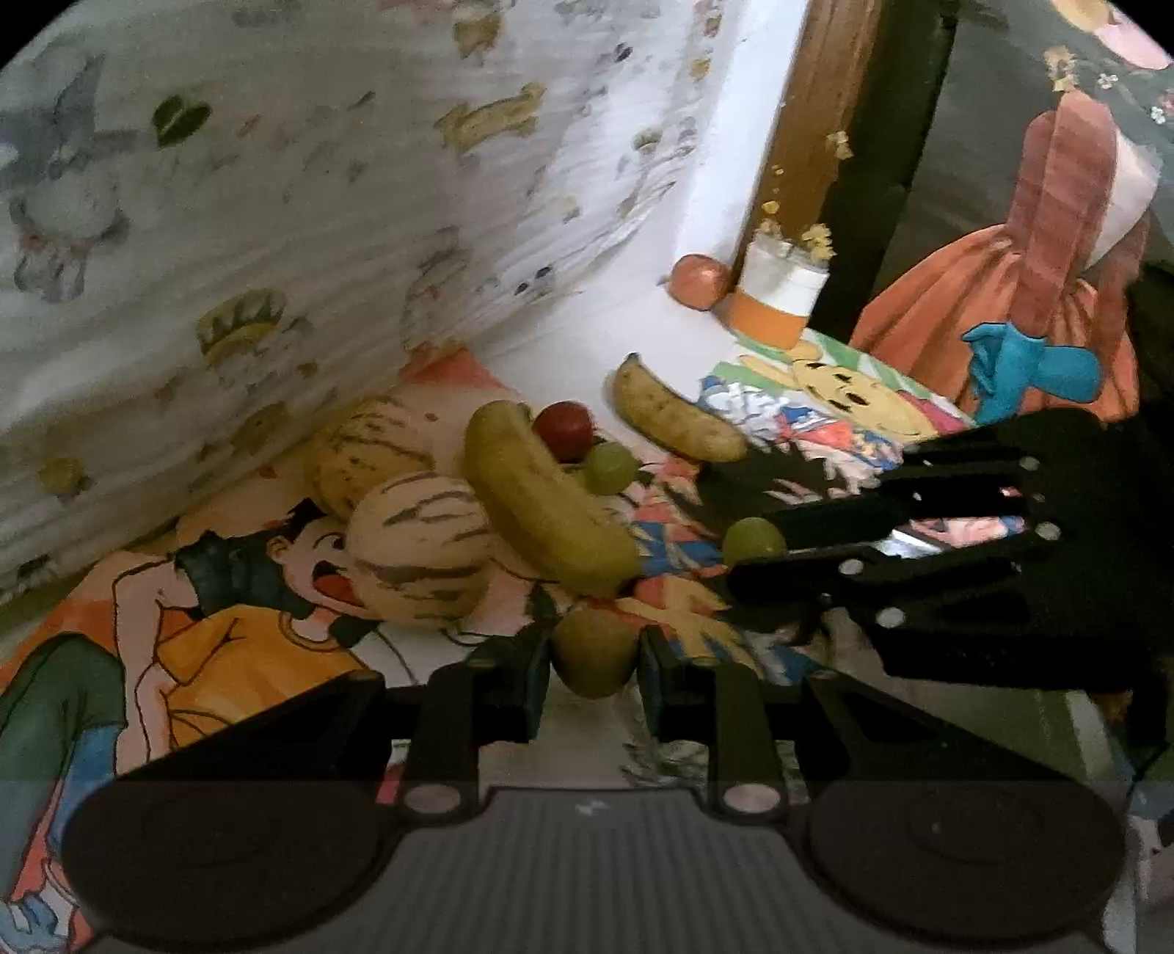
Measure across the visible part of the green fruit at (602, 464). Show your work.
Actual span ≈ 2.6 cm
Edges: (589, 451), (626, 488)
Apparent span = √((626 - 589)² + (488 - 451)²) = 52 px
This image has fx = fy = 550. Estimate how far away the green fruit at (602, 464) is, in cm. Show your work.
Distance from the camera = focal length · actual span / apparent span = 550 · 2.6 / 52 = 27.5 cm
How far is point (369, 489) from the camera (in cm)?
17.7
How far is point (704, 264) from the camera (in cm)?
52.1
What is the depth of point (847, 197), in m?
0.630
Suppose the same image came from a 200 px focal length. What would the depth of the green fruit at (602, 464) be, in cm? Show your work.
Distance from the camera = focal length · actual span / apparent span = 200 · 2.6 / 52 = 10.0 cm
